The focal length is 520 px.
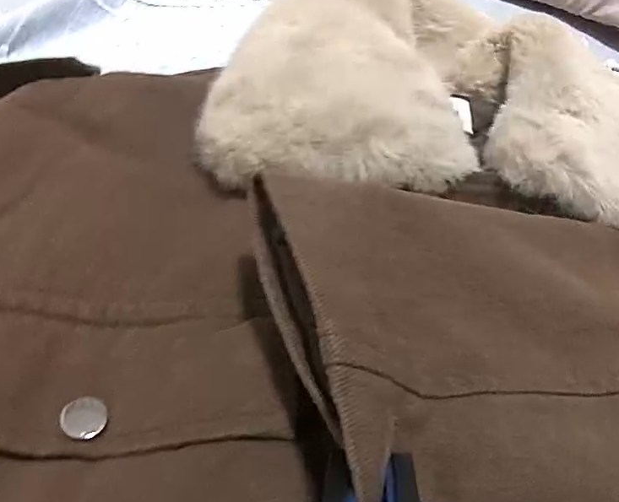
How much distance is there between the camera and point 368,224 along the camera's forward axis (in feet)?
0.519

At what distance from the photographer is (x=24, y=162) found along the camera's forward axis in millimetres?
190

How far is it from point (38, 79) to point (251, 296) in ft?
0.558

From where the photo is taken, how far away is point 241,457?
118 mm

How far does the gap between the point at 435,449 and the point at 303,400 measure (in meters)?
0.036

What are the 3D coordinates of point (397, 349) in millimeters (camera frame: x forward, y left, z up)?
(133, -23, -26)

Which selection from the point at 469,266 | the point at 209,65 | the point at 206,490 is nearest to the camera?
the point at 206,490

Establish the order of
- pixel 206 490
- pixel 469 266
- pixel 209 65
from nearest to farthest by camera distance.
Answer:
pixel 206 490 → pixel 469 266 → pixel 209 65

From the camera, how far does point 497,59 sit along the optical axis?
0.238 metres

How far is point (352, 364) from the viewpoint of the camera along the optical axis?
0.125 meters

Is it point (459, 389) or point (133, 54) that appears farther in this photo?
point (133, 54)

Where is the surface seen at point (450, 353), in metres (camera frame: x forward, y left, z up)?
(0.138, -0.039, -0.028)

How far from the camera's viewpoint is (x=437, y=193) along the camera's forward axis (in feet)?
0.637

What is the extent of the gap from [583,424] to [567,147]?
115 mm

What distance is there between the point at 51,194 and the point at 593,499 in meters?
0.210

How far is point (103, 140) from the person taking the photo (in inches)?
7.99

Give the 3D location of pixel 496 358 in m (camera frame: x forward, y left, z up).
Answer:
(0.140, -0.054, -0.030)

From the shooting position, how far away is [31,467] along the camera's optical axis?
0.389 ft

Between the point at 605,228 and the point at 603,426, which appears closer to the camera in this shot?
the point at 603,426

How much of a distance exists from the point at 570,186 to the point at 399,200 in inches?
2.95

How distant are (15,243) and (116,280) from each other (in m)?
0.047

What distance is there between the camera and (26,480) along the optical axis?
0.116 metres

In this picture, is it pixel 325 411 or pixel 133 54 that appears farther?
pixel 133 54
